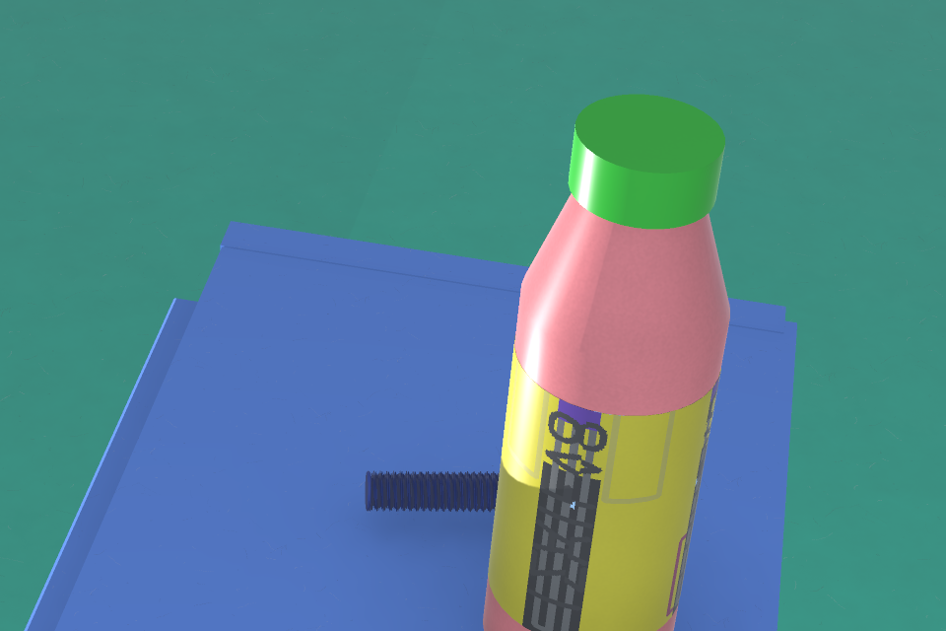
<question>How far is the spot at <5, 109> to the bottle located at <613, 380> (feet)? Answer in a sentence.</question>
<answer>In the real scene, the spot at <5, 109> and the bottle located at <613, 380> are separated by 9.2 feet, point to point.</answer>
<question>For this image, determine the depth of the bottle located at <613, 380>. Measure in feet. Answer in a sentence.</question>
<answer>The depth at the bottle located at <613, 380> is 1.6 feet.</answer>
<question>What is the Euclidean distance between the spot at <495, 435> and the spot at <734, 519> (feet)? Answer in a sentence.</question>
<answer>The distance separating the spot at <495, 435> and the spot at <734, 519> is roughly 0.2 feet.</answer>
